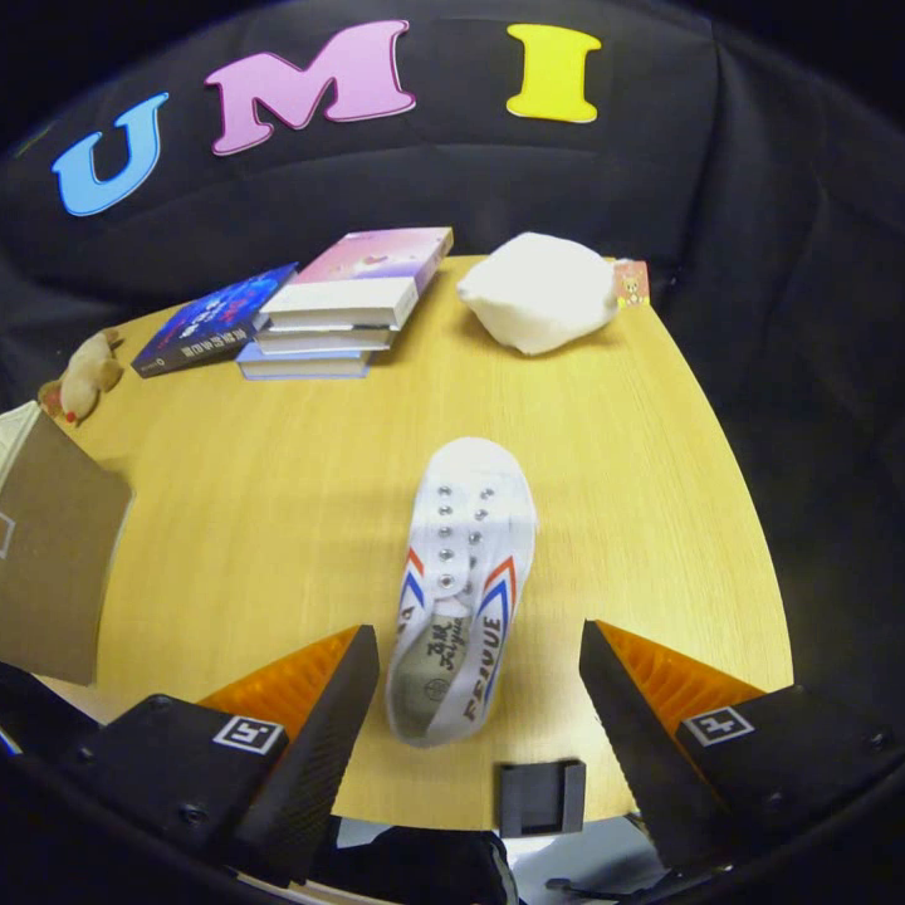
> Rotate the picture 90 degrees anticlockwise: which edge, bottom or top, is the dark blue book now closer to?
bottom
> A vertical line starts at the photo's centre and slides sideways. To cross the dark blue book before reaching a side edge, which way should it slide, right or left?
left
